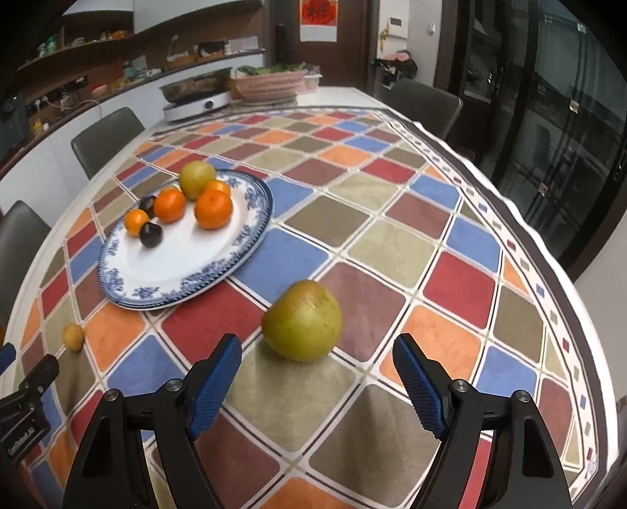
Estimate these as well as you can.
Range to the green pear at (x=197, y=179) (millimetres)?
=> The camera is 238 mm from the green pear at (x=197, y=179).
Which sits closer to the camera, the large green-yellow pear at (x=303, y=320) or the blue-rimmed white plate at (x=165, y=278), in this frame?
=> The large green-yellow pear, it seems.
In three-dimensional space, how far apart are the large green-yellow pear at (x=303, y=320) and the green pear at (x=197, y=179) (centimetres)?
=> Straight line: 21.6 cm.
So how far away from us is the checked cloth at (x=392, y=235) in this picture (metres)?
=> I'd say 0.228 m.
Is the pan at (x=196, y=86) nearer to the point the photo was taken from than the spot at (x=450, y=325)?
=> no
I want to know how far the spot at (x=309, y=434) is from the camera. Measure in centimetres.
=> Estimated at 12.0 cm.
